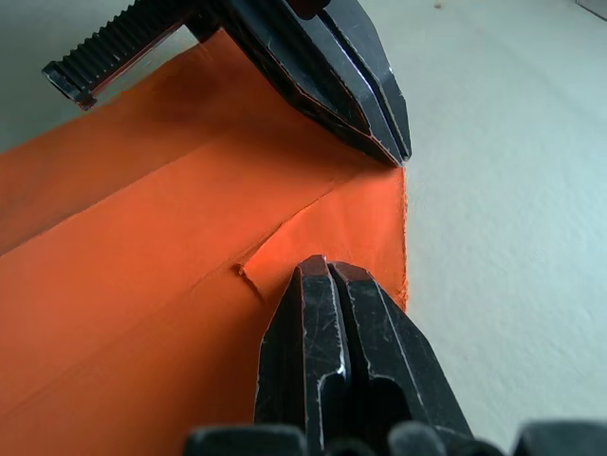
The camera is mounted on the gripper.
Based on this photo, what's the distance between the surface at (x=201, y=99) and the surface at (x=420, y=65)?
0.087 m
Need the closer of the surface at (x=420, y=65) and the surface at (x=68, y=260) to the camera.
The surface at (x=68, y=260)
need distance the surface at (x=68, y=260) to the surface at (x=585, y=379)
0.143 m
Depth estimate for the surface at (x=201, y=99), please.
0.131 m
how far the surface at (x=458, y=28) from the surface at (x=122, y=164)
0.148 m
i need the depth for the surface at (x=122, y=164)
0.120 m
How far back from the lens is the surface at (x=193, y=153)?
0.122 m
Depth to the surface at (x=458, y=28), please.
0.159 m
